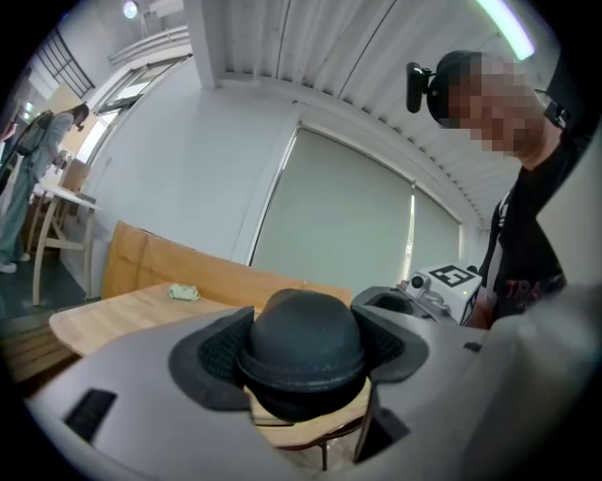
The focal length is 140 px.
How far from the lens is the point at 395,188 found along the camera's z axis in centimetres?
153.0

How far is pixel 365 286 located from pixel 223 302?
1222 millimetres

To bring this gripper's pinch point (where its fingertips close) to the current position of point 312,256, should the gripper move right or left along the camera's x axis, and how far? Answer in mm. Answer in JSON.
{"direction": "right", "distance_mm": 99}

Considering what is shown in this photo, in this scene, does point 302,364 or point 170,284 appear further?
point 170,284

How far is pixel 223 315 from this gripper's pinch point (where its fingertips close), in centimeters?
6.6

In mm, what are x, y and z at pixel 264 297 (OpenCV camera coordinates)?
(-229, 369, 867)

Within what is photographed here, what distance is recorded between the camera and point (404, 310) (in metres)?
0.139

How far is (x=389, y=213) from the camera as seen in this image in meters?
1.458

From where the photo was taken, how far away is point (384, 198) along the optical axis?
4.797 feet

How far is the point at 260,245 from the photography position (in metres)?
1.117

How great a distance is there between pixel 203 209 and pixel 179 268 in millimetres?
434

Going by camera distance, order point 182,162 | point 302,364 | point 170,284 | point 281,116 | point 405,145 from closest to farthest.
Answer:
point 302,364
point 170,284
point 182,162
point 281,116
point 405,145

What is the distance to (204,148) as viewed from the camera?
3.031 feet

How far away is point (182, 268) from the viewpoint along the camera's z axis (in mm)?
748

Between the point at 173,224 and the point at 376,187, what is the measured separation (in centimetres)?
195.6

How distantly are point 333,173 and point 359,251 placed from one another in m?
0.830

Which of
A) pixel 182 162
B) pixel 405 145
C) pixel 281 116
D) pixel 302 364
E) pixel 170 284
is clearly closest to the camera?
pixel 302 364

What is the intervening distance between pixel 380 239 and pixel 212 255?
1.534 m

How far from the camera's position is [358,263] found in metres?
1.289

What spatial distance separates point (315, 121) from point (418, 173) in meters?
1.516

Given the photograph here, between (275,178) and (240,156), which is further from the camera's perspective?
(275,178)

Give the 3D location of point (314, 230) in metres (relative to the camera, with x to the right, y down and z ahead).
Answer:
(0.126, -0.088, 1.231)

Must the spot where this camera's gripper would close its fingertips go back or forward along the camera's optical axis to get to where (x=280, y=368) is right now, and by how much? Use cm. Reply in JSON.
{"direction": "back", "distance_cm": 5.5}

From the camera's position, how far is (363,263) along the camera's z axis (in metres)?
1.301

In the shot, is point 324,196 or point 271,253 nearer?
point 271,253

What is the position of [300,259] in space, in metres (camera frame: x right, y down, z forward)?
(0.003, 0.160, 1.171)

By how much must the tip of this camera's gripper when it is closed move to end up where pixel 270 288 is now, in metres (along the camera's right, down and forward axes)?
(-0.202, 0.263, 0.778)
